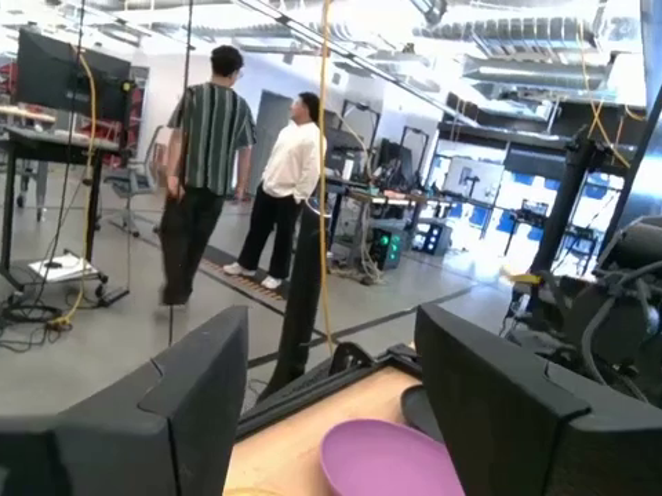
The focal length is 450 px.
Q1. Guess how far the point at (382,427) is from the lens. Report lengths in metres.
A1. 0.62

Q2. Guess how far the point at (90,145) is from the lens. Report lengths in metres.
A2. 2.54

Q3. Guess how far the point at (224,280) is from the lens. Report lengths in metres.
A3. 3.66

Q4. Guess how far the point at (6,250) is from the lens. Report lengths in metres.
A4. 2.62

